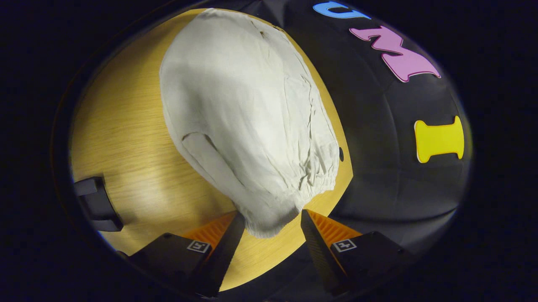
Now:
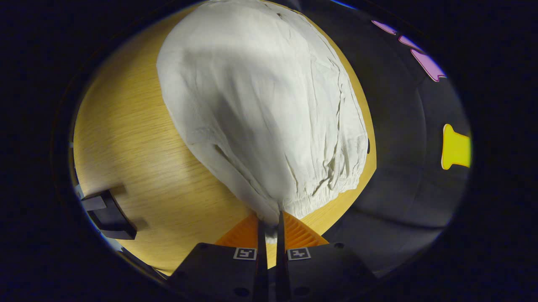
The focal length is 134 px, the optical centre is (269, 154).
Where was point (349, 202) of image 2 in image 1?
[329, 207]
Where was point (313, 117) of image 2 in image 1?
[287, 125]
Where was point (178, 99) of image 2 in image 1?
[179, 101]
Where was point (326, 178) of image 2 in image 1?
[304, 175]
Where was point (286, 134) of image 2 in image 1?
[265, 137]
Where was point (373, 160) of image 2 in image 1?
[348, 169]
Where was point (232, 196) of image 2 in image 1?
[221, 190]
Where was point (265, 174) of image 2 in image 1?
[249, 170]
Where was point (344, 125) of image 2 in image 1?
[315, 134]
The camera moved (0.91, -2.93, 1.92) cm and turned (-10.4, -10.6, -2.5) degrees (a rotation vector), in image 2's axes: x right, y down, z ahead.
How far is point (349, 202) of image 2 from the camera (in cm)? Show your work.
Same point in image 1: (329, 207)
Lens distortion: too large to triangulate
Estimated depth ≈ 27.1 cm
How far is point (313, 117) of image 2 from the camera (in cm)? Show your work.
Same point in image 1: (287, 125)
Lens distortion: too large to triangulate
Estimated depth ≈ 16.4 cm
